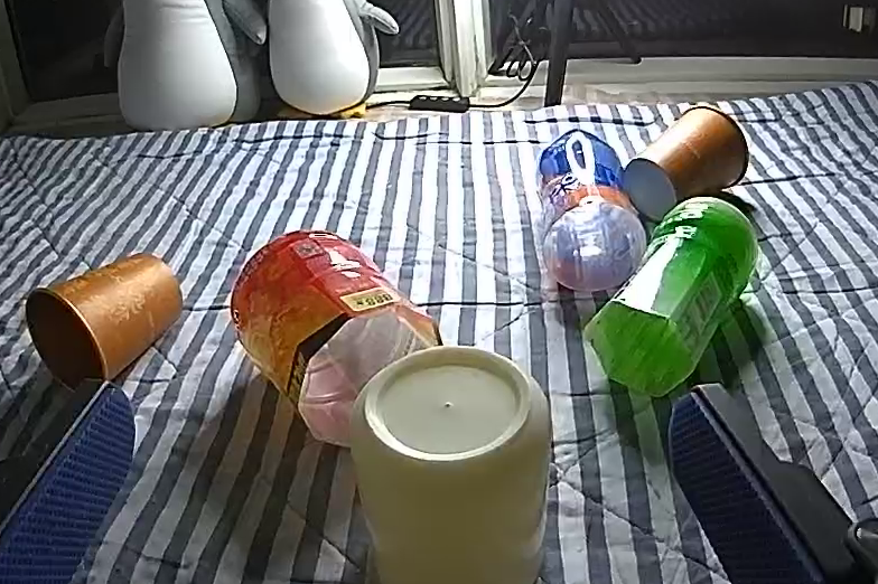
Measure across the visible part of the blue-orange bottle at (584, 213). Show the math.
True size ~ 6.1 cm
Endpoints: (541, 216), (636, 210)
Apparent size = sqrt((636 - 541)**2 + (216 - 210)**2) = 95 px
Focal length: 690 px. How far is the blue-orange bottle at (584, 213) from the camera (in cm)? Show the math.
Distance from the camera = focal length * true size / apparent size = 690 * 6.1 / 95 = 44.3 cm
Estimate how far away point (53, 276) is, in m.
0.52
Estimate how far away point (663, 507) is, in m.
0.28
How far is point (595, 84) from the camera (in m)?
0.78
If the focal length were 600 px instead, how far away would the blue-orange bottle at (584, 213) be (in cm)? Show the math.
Distance from the camera = focal length * true size / apparent size = 600 * 6.1 / 95 = 38.5 cm
